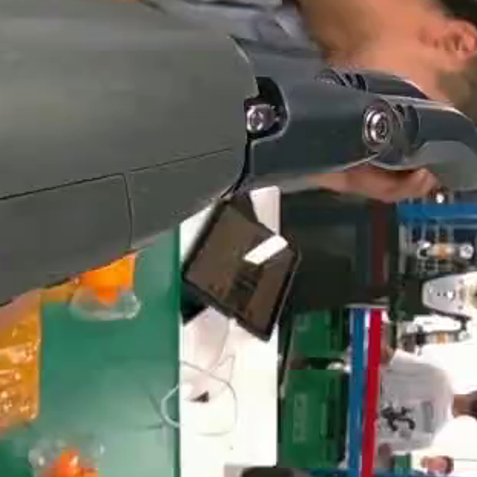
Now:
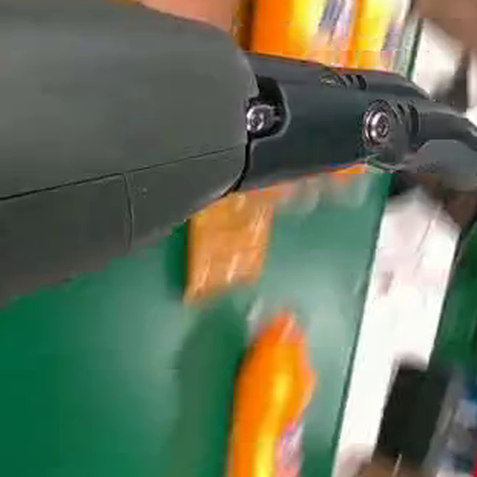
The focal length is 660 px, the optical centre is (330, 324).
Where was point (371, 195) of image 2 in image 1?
[165, 311]
